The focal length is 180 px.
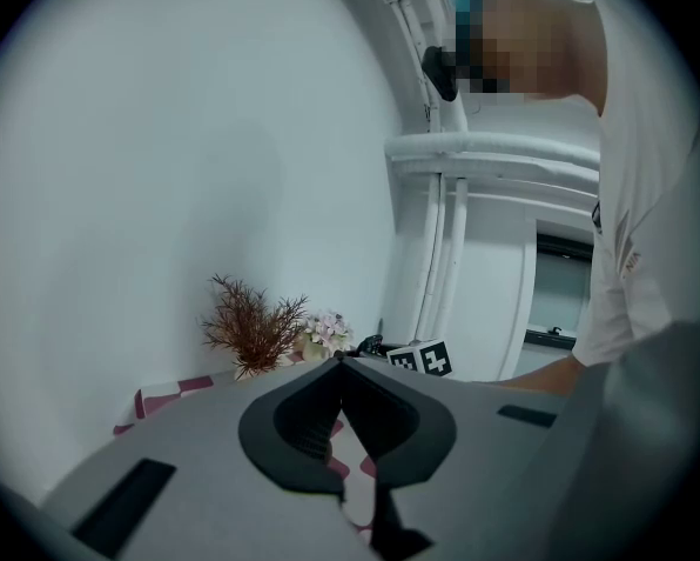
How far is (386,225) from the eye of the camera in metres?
1.287

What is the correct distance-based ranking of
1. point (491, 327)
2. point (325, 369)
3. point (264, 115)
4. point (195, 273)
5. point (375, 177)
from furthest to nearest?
1. point (491, 327)
2. point (375, 177)
3. point (264, 115)
4. point (195, 273)
5. point (325, 369)

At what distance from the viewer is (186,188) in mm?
252

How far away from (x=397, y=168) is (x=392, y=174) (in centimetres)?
6.1

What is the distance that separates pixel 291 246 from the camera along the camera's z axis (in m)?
0.548

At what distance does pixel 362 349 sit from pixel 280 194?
1.583 feet

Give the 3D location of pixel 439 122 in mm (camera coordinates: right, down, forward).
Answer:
(774, -1306, 1097)

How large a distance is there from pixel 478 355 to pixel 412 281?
0.784m

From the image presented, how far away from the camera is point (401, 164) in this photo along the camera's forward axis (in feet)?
3.906

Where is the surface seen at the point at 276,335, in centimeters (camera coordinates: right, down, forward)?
(-17.9, 13.7, 40.5)

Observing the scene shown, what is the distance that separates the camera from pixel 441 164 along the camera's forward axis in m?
1.049

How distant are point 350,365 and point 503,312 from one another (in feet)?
5.001

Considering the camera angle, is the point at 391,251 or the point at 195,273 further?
the point at 391,251

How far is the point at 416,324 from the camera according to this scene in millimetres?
1202

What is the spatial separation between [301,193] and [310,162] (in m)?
0.123

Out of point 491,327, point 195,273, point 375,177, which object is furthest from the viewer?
point 491,327

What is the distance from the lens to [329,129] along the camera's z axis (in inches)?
22.48

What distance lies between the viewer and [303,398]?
2.84 inches

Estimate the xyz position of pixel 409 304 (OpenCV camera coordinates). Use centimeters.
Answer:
(49.7, 19.8, 145.0)

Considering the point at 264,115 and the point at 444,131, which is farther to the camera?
the point at 444,131

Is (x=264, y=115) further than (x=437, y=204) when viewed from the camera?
No

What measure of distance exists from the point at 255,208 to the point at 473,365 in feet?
5.372

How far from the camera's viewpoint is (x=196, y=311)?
32.3 centimetres
